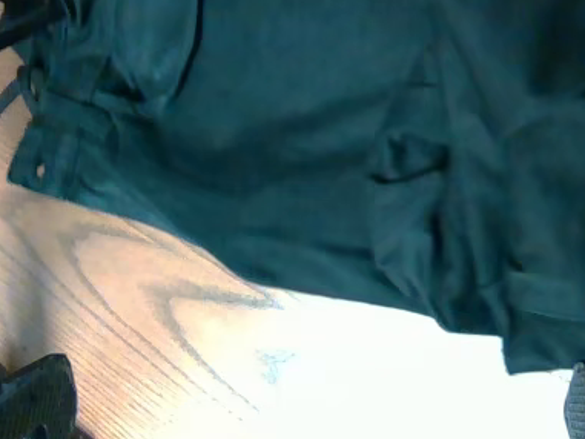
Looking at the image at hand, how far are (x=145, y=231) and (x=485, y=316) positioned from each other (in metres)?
0.245

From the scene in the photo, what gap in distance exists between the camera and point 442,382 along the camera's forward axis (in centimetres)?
24.9

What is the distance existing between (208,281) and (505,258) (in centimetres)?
19.8

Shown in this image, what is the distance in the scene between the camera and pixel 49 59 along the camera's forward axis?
34.4cm

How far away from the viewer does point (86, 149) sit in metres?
0.326

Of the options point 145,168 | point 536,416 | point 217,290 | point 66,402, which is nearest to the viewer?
point 66,402

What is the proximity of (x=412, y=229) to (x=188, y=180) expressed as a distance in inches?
5.25

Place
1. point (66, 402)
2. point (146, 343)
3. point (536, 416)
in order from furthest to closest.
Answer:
point (146, 343) → point (536, 416) → point (66, 402)

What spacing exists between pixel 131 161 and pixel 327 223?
0.452ft

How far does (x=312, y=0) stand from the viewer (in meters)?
0.249

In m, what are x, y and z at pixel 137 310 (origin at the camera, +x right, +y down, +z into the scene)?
(-0.114, 0.067, 0.375)

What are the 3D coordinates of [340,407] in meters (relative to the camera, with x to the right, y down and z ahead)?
(0.028, 0.108, 0.285)

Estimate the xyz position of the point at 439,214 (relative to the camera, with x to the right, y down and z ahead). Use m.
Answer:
(0.062, -0.002, 0.205)

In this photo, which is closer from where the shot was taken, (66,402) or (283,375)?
(66,402)

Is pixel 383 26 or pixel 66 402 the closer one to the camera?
pixel 66 402

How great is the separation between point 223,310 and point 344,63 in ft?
0.571

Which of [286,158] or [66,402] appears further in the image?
[286,158]

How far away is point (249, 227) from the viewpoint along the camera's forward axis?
254mm

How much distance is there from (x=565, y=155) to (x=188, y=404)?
0.960 ft

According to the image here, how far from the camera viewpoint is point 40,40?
13.73 inches

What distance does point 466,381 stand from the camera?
0.242m

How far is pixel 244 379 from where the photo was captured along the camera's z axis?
32.3cm

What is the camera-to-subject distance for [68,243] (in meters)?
0.413
